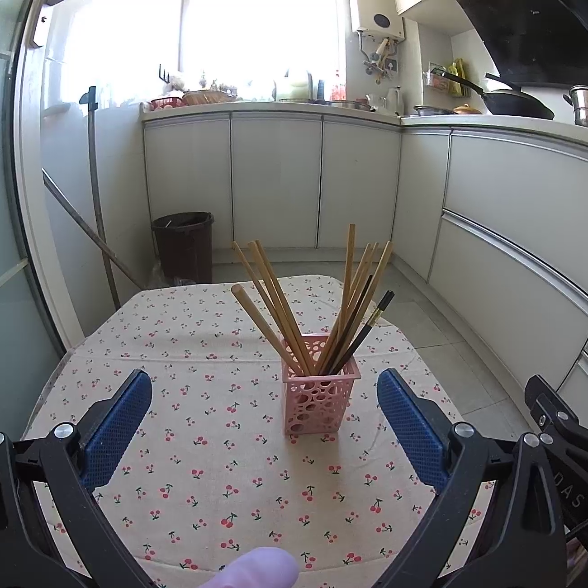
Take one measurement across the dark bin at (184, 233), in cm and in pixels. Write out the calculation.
Real span ≈ 21.8 cm
Edges: (157, 248), (211, 248)
Apparent span = 211 - 157 = 54 px
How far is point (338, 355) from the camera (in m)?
0.29
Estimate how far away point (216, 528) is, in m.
0.20
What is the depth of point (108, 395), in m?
0.34
